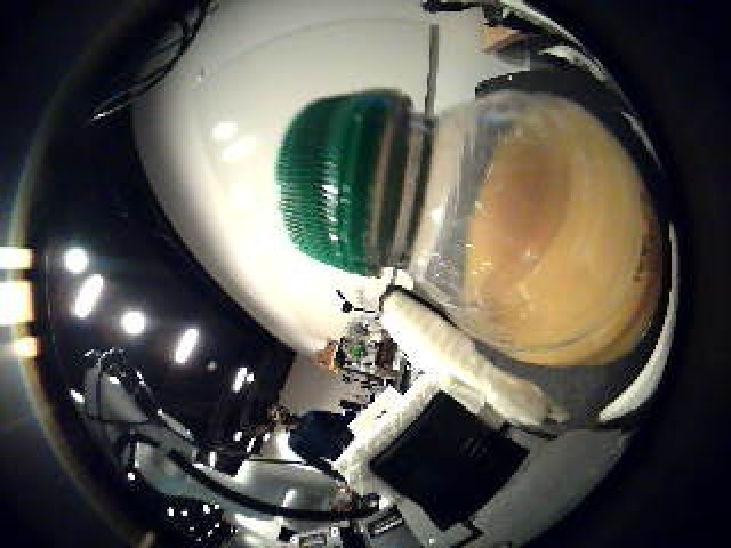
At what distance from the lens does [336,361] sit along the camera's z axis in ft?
8.009

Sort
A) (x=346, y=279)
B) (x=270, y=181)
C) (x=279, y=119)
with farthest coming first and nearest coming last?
(x=346, y=279), (x=270, y=181), (x=279, y=119)

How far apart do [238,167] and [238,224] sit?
545mm

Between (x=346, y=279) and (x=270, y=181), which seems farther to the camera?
(x=346, y=279)

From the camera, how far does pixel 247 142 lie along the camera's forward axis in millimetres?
675

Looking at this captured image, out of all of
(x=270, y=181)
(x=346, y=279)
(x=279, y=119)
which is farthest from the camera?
(x=346, y=279)

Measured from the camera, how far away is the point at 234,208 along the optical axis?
1.093 m

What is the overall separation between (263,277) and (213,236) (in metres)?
0.721

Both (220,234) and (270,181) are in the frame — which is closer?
(270,181)

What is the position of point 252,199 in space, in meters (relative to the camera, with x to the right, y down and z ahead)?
(-0.716, -0.462, 0.985)

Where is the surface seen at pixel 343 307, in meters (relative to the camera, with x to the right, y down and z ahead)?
(-0.156, 0.331, 1.528)

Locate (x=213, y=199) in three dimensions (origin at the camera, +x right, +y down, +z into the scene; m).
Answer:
(-1.185, -0.564, 1.067)

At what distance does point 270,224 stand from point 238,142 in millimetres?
584

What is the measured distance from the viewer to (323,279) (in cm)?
144.4

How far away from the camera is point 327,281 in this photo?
1.449 m

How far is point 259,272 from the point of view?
1.714m

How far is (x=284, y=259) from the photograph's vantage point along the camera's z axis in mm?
1377

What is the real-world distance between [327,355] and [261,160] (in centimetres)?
268.9

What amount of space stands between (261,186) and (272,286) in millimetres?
1247

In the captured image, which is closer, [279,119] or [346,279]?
[279,119]

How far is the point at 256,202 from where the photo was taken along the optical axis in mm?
992

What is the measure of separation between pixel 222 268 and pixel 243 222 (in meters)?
1.326

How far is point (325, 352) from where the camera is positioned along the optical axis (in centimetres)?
264.5
